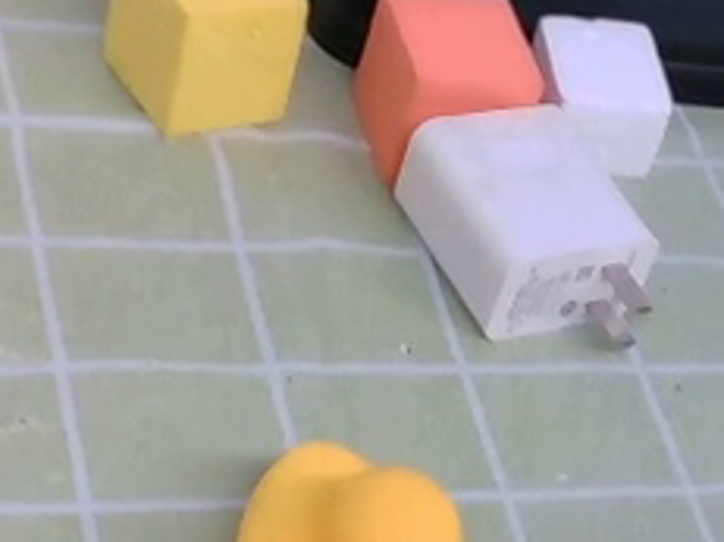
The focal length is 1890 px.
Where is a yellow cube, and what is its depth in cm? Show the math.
Location: (205, 29)
Endpoints: (108, 31), (302, 31)
Size in pixels = 302 − 108 = 194 px
Real size ≈ 4.9 cm
Depth = focal length × real size ÷ size in pixels = 1890 × 4.9 ÷ 194 = 47.7 cm
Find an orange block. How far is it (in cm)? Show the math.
Location: (443, 54)
Endpoints: (357, 103), (517, 23)
Size in pixels = √((517 − 357)² + (103 − 23)²) = 179 px
Real size ≈ 4.6 cm
Depth = focal length × real size ÷ size in pixels = 1890 × 4.6 ÷ 179 = 48.6 cm
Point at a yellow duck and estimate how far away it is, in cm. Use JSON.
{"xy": [346, 540], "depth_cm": 36.8}
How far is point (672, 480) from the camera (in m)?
0.453
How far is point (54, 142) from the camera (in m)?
0.462
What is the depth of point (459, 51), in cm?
47.7
